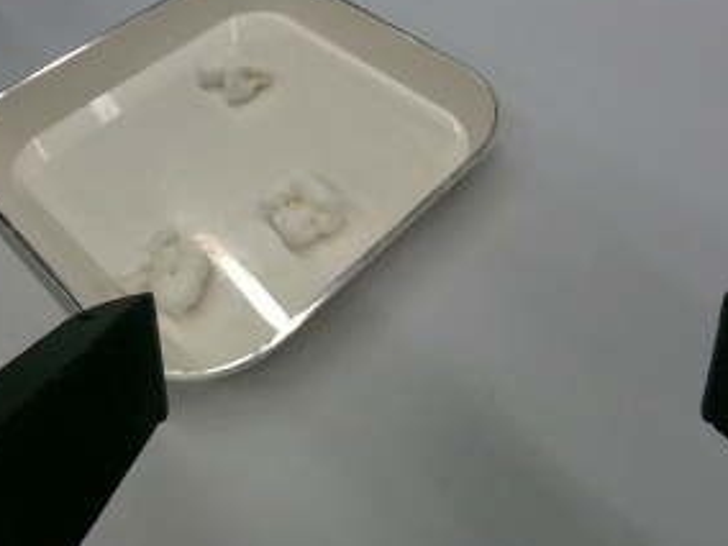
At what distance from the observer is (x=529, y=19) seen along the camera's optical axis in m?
0.242

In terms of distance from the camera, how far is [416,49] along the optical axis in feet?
0.686

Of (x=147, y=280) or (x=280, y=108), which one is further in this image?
(x=280, y=108)

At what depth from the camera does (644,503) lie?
5.48 inches

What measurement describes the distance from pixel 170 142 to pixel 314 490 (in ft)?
0.455

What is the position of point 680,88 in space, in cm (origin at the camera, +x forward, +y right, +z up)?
(21.6, 12.6, 7.3)

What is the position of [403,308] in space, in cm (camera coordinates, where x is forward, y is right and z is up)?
(17.2, 1.2, -1.1)

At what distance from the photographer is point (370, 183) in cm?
19.5

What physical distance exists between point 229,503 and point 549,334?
0.333 feet

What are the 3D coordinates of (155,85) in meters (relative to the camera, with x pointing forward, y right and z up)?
(0.229, -0.085, 0.077)

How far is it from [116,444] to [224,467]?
0.254 feet

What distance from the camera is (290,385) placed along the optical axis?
0.530 feet

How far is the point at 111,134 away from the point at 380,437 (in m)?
0.155

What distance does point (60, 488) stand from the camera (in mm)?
67

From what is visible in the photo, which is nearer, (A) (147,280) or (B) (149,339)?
(B) (149,339)

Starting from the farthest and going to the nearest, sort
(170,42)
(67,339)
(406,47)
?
(170,42) → (406,47) → (67,339)

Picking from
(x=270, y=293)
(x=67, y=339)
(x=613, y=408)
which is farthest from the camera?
(x=270, y=293)

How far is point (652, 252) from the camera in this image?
17.8 cm

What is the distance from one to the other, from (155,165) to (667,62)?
0.681ft

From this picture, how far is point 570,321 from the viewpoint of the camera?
167mm

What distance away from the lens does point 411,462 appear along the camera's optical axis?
0.486ft

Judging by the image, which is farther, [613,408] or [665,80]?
[665,80]
